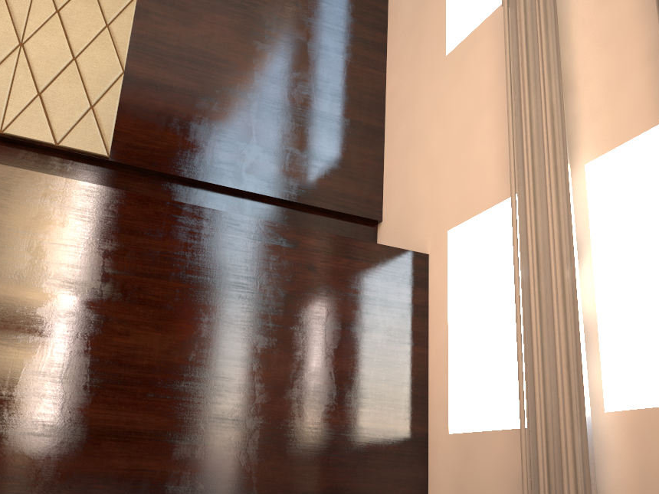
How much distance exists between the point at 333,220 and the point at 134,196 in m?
1.60

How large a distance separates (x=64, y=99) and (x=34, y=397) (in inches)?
73.4

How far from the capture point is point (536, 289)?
299cm

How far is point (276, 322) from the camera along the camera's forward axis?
139 inches

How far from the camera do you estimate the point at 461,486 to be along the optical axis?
337cm

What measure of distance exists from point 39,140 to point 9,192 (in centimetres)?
79

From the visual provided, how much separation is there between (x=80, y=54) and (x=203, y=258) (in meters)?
1.65

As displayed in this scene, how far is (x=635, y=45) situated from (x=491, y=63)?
106 cm

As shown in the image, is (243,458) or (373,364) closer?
(243,458)

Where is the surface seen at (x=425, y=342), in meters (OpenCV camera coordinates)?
(0.55, 0.55, 3.88)

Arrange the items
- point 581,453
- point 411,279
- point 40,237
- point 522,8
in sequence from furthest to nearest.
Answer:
point 411,279, point 522,8, point 40,237, point 581,453

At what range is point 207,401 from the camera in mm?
3265

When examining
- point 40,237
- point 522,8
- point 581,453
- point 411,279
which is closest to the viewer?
point 581,453

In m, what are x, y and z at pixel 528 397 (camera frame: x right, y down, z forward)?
(0.86, 0.65, 2.96)

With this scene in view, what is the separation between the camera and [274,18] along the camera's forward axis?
4.83 metres

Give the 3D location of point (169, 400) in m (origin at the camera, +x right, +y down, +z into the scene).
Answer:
(-0.76, 0.73, 3.19)

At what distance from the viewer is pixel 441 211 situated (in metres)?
4.03

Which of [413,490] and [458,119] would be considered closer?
[413,490]

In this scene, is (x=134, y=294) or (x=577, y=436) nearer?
(x=577, y=436)

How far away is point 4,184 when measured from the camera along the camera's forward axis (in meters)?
3.16

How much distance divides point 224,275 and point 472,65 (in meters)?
1.91

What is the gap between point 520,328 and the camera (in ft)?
9.98

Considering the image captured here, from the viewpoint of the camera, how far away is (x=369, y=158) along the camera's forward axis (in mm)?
4827
